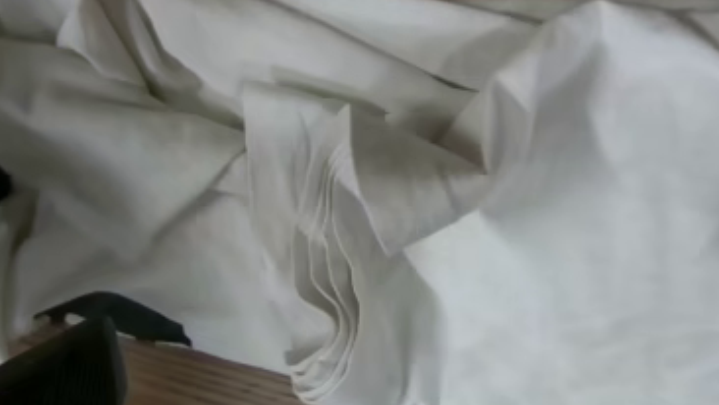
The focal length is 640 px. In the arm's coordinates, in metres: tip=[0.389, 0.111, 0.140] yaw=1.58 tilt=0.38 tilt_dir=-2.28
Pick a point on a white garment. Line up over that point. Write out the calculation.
White garment: pixel (572, 179)
Spot straight below the gripper: (553, 159)
Gap right in the picture ≈ 0.006 m
Gap up in the picture ≈ -0.007 m
Picture right, in the arm's axes = (cos(yaw), sin(yaw)) = (cos(1.58), sin(1.58)) = (-0.009, 1.000)
Picture up, in the arm's axes = (-sin(yaw), cos(yaw)) = (-1.000, -0.009)
Move = gap right · picture right + gap up · picture up = 0.006 · (-0.009, 1.000) + (-0.007) · (-1.000, -0.009) = (0.007, 0.006) m
Goal = tip + move = (0.389, 0.111) + (0.007, 0.006) = (0.396, 0.117) m
Distance to move = √(0.007² + 0.006²) = 0.009 m
Lined up before moving (within 0.02 m)? 0.009 < 0.02, so yes
